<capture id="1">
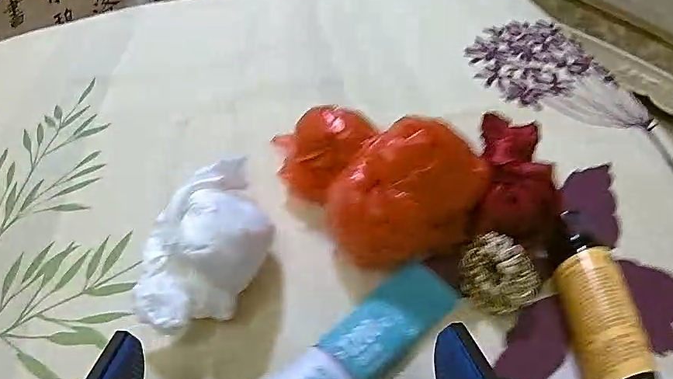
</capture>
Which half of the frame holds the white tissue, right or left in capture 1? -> left
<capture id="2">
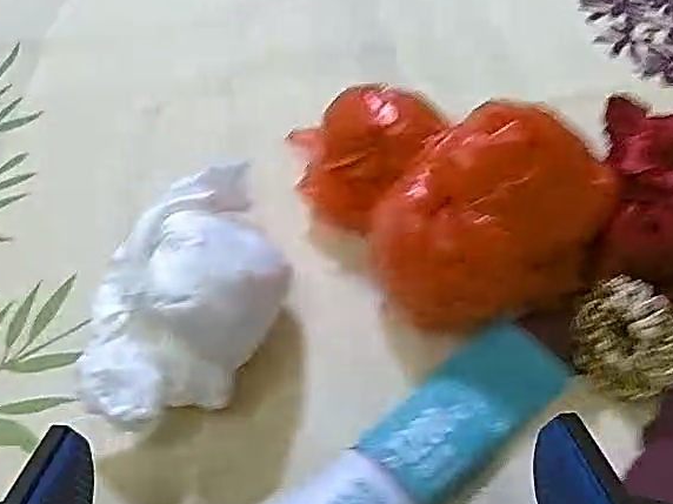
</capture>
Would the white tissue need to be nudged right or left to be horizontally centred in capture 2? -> right
